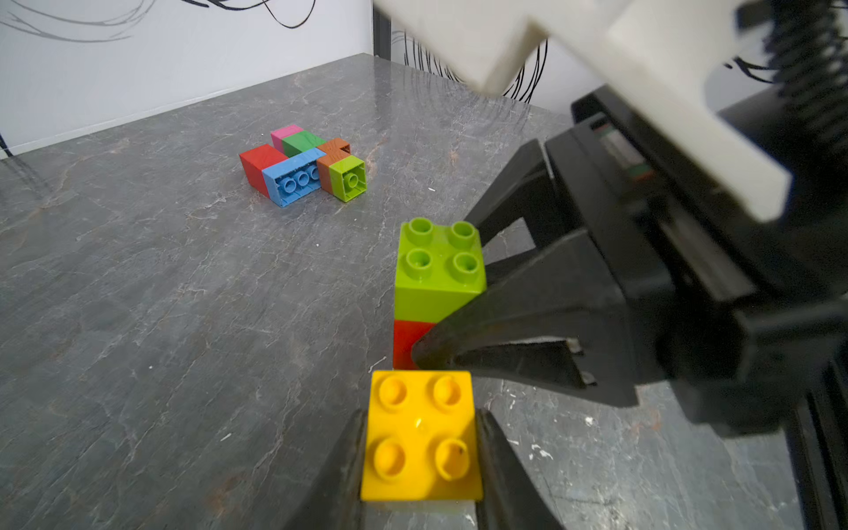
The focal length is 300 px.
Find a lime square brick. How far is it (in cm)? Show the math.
Location: (440, 273)
Edges: (438, 322), (444, 226)
Size in pixels = √((444 − 438)² + (322 − 226)²) = 96 px
Physical size ≈ 3.5 cm
Distance = focal length × physical size ÷ size in pixels = 300 × 3.5 ÷ 96 = 10.9 cm
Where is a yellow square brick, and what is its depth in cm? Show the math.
Location: (422, 464)
Edges: (367, 435), (475, 435)
Size in pixels = 475 − 367 = 108 px
Physical size ≈ 3.1 cm
Distance = focal length × physical size ÷ size in pixels = 300 × 3.1 ÷ 108 = 8.6 cm
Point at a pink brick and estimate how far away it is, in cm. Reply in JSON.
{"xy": [293, 129], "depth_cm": 34.1}
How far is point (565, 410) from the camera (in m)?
0.193
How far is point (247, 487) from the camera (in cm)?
15.4
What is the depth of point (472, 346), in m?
0.102
